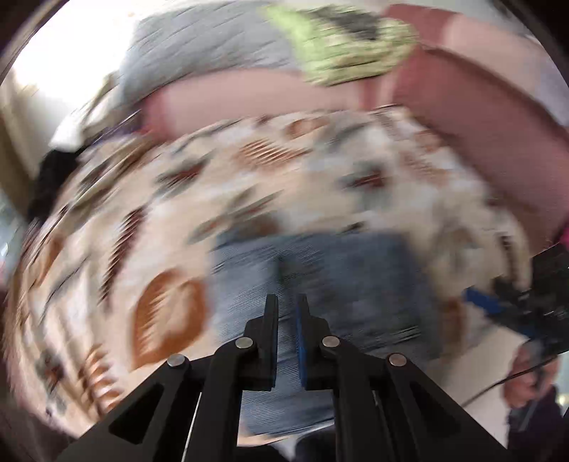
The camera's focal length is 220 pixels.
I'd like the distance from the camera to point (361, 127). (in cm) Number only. 50.8
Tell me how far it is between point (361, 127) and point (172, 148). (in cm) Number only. 52.3
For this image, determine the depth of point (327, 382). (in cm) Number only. 6.7
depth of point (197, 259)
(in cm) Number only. 29.1
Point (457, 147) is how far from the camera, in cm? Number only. 45.9
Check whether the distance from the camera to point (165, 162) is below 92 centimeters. Yep
